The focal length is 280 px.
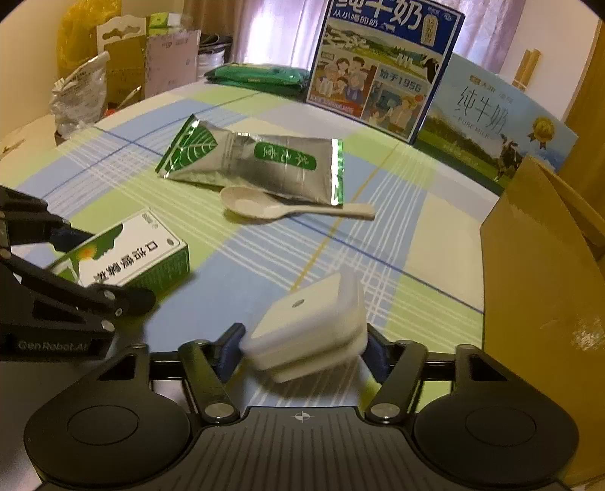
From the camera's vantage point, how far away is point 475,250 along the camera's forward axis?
29.6cm

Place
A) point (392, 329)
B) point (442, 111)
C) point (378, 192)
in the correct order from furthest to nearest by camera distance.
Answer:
point (442, 111)
point (378, 192)
point (392, 329)

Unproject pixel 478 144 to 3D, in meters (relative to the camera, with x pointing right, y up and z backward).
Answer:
(0.305, 0.203, -0.393)

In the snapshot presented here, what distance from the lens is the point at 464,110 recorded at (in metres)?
0.368

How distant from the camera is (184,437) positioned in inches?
1.80

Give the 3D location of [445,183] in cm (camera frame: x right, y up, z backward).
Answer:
(22.3, 12.1, -39.0)

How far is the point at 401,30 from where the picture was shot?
1.066 feet

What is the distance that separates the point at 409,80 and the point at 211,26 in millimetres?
1553

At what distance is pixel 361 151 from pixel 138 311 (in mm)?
361

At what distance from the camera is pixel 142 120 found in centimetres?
34.6

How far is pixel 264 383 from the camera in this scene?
159 mm

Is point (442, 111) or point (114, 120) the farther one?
point (442, 111)

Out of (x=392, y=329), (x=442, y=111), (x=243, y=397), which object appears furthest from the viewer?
(x=442, y=111)

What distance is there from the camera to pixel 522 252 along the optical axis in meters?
0.198

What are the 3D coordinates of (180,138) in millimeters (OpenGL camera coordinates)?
(-133, 135, -270)

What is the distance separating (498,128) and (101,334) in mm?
553

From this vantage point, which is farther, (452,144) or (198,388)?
(452,144)

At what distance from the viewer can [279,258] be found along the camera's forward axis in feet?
0.750

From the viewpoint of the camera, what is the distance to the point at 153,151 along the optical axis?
0.971 feet

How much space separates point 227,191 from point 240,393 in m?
0.172

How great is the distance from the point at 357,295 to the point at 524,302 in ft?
0.526

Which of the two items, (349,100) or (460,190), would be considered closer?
(460,190)

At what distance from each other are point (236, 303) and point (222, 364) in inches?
3.77
